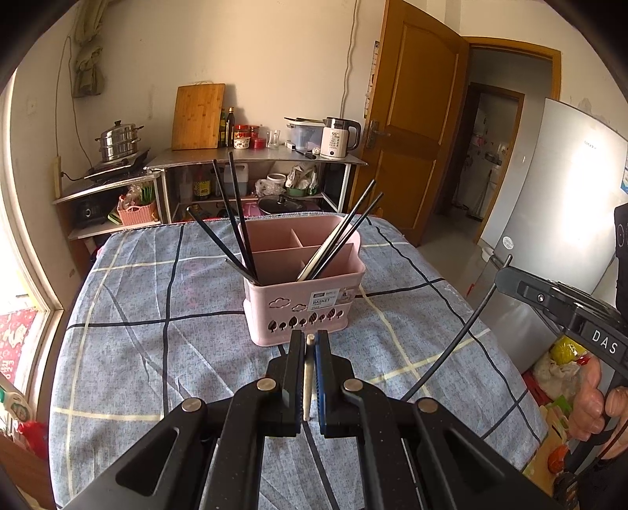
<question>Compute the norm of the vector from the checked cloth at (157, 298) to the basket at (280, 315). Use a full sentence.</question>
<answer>The vector from the checked cloth at (157, 298) to the basket at (280, 315) has a length of 225 mm.</answer>
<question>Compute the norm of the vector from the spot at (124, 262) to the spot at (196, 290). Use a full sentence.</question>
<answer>The vector from the spot at (124, 262) to the spot at (196, 290) has a length of 210 mm.</answer>
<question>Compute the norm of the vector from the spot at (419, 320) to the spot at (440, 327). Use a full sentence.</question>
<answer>The vector from the spot at (419, 320) to the spot at (440, 327) has a length of 46 mm.</answer>
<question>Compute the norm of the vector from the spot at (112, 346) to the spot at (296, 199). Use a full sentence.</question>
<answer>The vector from the spot at (112, 346) to the spot at (296, 199) has a length of 1441 mm.</answer>
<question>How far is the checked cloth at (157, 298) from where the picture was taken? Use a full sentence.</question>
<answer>The checked cloth at (157, 298) lies at roughly 344 mm from the camera.</answer>
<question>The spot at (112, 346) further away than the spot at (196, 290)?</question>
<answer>No</answer>
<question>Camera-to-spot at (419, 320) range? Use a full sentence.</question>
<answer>The spot at (419, 320) has a depth from the camera of 380 mm.</answer>
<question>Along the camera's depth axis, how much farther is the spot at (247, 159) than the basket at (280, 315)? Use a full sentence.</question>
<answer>The depth offset of the spot at (247, 159) relative to the basket at (280, 315) is 776 mm.</answer>
